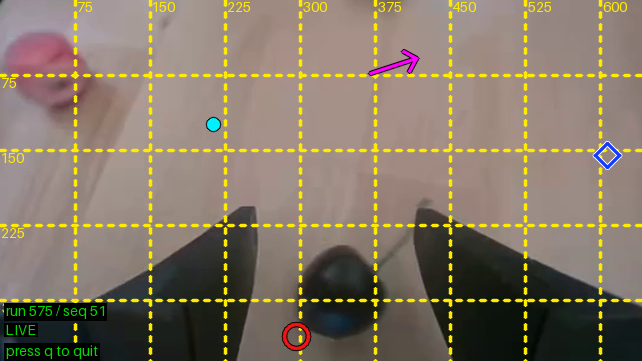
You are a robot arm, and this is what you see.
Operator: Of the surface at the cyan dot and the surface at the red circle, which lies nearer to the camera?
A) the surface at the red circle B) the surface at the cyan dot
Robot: A) the surface at the red circle
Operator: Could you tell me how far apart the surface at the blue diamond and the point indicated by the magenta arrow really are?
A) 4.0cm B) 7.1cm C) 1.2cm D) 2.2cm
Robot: B) 7.1cm
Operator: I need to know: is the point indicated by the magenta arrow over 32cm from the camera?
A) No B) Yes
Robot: A) No
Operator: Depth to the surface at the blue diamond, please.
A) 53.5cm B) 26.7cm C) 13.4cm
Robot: C) 13.4cm
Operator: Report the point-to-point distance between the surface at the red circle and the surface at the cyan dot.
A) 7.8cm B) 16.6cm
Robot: A) 7.8cm
